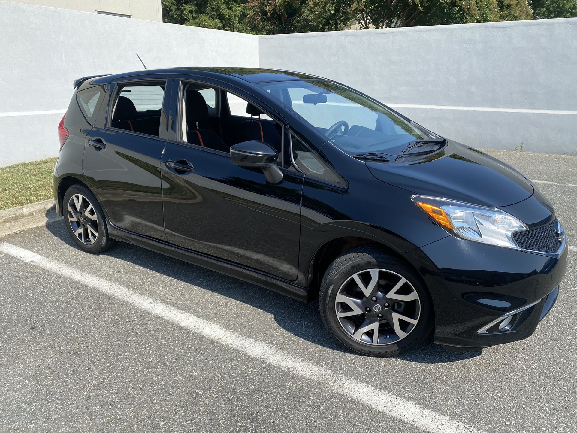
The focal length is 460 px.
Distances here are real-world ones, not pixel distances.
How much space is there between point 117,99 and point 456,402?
3.52m

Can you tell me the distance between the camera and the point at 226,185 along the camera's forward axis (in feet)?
10.4

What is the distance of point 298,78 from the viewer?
3.85 m

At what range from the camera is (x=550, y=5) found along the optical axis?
111 ft

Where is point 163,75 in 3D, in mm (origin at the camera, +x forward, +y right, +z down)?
(3689, -1007, -1135)

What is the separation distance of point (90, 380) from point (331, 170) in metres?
1.88

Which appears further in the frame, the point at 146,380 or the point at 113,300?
the point at 113,300

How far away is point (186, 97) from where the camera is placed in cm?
359

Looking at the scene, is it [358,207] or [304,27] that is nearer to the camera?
[358,207]

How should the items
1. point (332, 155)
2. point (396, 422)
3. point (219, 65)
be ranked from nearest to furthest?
point (396, 422)
point (332, 155)
point (219, 65)

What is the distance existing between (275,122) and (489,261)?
1.68 meters

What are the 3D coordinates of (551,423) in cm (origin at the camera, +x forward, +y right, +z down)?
(230, 132, 104)

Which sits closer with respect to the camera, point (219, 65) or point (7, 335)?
point (7, 335)

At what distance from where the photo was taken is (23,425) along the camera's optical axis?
2.32 metres

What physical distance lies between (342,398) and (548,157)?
817 cm

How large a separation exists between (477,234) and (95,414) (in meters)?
2.23

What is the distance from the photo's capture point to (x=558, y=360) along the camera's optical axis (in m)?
2.80

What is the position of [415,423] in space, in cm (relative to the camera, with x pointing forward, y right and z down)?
(233, 64, 105)

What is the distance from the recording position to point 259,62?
12.7 m

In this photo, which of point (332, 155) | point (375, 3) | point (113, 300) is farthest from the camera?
point (375, 3)

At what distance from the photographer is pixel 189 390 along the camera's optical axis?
8.41ft

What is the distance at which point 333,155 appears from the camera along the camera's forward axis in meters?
2.85

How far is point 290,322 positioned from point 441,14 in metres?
19.3
